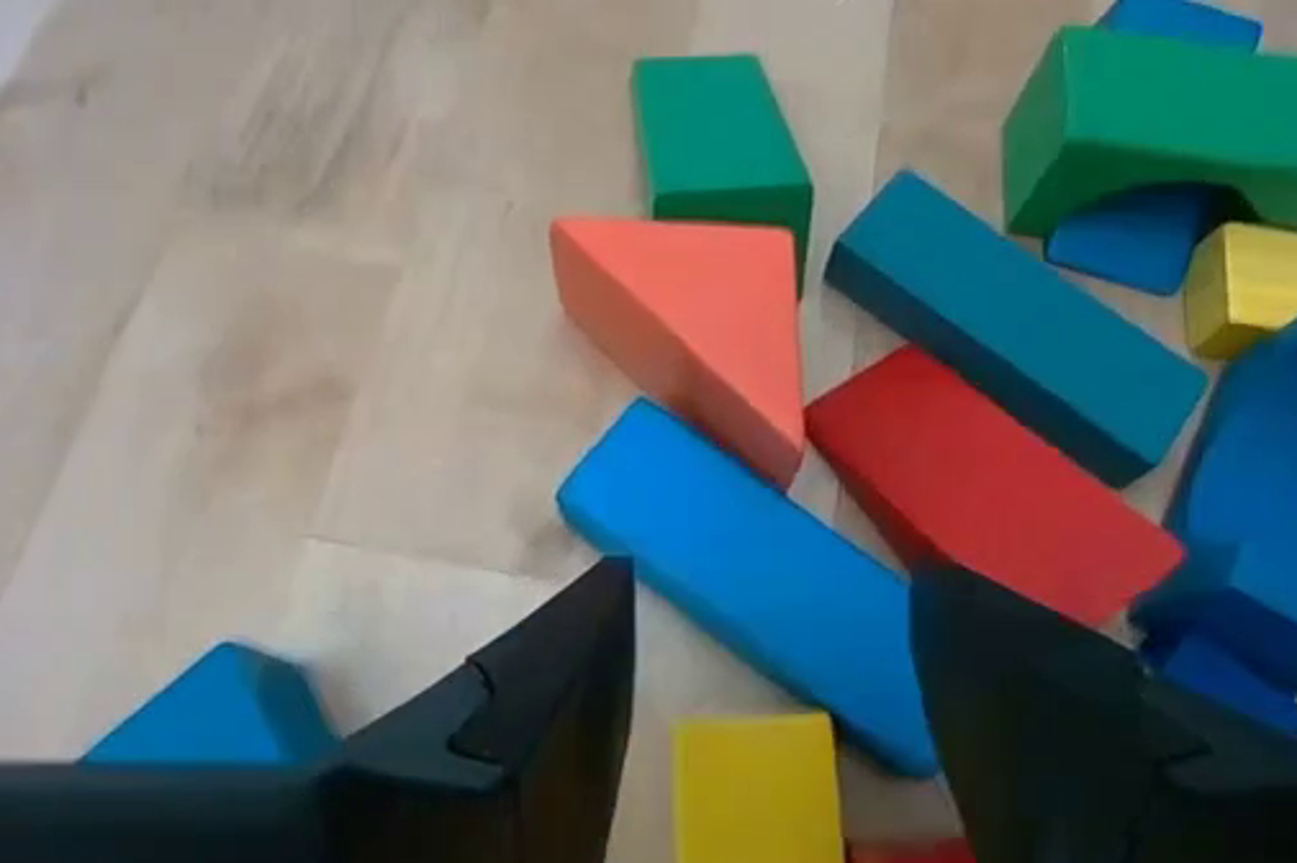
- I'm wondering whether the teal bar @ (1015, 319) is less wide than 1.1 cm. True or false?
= false
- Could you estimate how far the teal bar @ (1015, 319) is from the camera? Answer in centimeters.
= 15.6
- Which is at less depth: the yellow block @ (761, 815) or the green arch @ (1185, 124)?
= yellow block
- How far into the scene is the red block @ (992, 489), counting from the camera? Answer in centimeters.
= 14.3
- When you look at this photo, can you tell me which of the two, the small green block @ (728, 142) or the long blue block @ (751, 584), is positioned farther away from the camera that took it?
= small green block
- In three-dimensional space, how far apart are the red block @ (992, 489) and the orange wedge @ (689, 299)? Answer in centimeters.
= 6.1
